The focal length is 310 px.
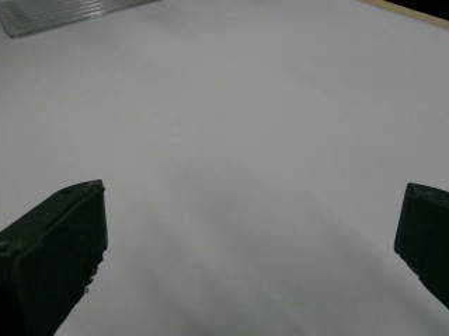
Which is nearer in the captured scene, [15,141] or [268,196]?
[268,196]

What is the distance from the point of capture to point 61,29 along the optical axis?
0.30 meters

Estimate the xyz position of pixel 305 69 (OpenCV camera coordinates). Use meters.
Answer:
(0.070, -0.085, 0.264)

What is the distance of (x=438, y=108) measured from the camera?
23.0 centimetres

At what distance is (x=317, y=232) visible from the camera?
159 mm

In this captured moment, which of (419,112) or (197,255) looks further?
(419,112)

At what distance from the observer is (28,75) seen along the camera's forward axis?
252mm

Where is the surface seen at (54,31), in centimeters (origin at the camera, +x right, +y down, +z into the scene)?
(-17.3, -13.9, 30.4)

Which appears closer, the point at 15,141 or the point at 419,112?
the point at 15,141

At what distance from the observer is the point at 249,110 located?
226mm

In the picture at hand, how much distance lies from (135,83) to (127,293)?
16.9cm

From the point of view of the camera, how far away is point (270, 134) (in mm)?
208

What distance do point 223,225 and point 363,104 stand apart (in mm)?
151

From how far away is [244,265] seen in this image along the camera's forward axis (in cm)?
14.7

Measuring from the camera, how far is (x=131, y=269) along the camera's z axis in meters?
0.14

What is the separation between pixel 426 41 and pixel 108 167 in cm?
32.0

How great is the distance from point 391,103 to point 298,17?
0.16 m
